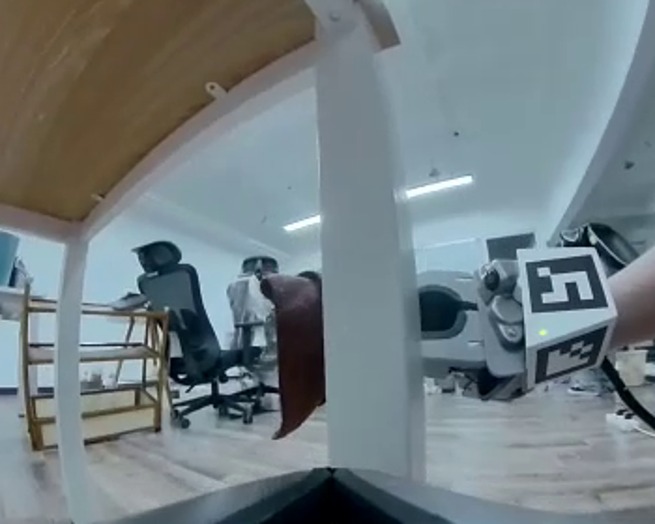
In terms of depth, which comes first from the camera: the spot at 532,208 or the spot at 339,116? the spot at 339,116
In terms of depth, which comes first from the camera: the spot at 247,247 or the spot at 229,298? the spot at 229,298
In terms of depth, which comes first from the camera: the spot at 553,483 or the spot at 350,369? the spot at 350,369
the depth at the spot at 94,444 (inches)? approx. 35.4 in
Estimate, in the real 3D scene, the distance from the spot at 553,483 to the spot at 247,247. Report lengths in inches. approx. 236.2 in
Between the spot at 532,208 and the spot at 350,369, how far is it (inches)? approx. 223.2 in
